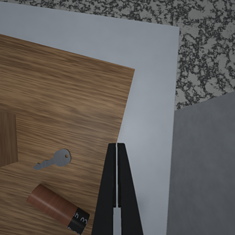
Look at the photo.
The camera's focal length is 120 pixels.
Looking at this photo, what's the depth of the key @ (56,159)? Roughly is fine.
About 14 cm from the camera.
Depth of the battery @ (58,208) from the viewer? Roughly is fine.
It's 12 cm away.
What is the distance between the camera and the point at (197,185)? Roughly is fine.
Estimated at 49 cm.
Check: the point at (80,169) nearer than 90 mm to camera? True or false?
False
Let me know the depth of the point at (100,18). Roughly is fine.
17 cm or so.
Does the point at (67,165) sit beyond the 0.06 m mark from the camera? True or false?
True
